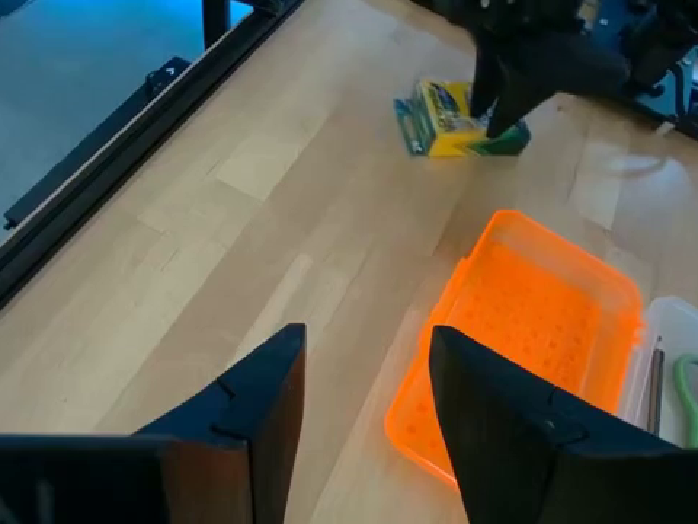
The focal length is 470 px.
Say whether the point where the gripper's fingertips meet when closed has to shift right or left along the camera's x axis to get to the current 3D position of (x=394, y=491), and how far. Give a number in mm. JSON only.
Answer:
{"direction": "right", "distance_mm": 24}

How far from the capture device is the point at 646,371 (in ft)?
1.232

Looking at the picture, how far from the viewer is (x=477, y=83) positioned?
42.2cm

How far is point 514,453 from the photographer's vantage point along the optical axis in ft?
0.224

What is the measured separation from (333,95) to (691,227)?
0.375 metres

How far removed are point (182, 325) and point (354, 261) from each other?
0.138 metres

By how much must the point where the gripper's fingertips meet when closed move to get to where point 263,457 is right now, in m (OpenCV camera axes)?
(-0.017, 0.007, -0.044)

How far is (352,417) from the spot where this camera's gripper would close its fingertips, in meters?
0.224

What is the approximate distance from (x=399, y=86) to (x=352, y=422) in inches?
13.19

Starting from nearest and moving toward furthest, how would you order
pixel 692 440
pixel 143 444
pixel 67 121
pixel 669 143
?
pixel 143 444
pixel 692 440
pixel 669 143
pixel 67 121

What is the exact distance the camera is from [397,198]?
1.358 feet

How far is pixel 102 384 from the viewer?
0.292 metres

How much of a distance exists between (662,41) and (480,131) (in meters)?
0.229

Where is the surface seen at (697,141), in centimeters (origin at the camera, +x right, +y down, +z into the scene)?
(39.0, -13.5, 54.4)

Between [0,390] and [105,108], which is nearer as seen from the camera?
[0,390]

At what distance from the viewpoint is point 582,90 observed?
0.331 m

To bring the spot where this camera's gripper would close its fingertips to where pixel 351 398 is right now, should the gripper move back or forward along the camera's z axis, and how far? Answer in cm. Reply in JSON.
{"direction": "forward", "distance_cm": 21.3}

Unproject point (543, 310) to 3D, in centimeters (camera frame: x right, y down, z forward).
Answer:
(15.5, 3.9, 38.5)

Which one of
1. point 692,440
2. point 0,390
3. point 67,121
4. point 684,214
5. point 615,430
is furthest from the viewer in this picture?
point 67,121

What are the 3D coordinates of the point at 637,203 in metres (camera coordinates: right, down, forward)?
(0.285, -0.058, 0.477)

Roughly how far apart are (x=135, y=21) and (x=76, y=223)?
1.668 meters

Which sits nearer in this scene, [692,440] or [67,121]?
[692,440]

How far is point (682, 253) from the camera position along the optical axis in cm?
45.5

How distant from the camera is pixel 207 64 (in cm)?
42.3

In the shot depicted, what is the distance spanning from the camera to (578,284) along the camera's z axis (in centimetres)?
40.1

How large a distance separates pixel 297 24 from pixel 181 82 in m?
0.160

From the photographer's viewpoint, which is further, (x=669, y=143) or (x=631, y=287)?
(x=669, y=143)
